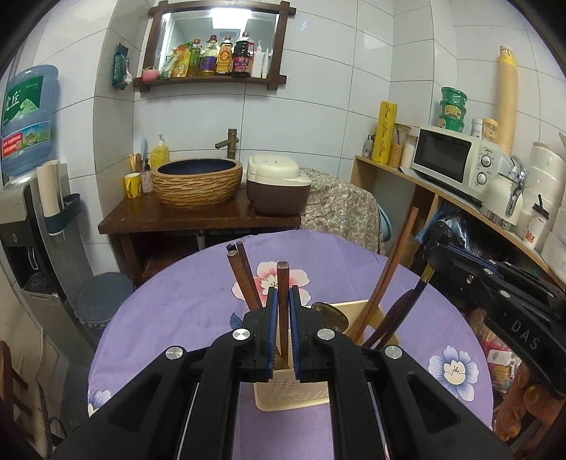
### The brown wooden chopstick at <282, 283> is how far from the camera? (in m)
0.123 metres.

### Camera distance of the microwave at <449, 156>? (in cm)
68.6 centimetres.

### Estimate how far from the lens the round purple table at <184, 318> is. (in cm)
34.2 centimetres.

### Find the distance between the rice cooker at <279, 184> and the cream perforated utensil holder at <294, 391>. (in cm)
60.4 centimetres.

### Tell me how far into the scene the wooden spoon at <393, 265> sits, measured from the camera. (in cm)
21.2 centimetres.

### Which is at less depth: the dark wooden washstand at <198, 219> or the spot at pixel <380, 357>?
The spot at pixel <380, 357>.

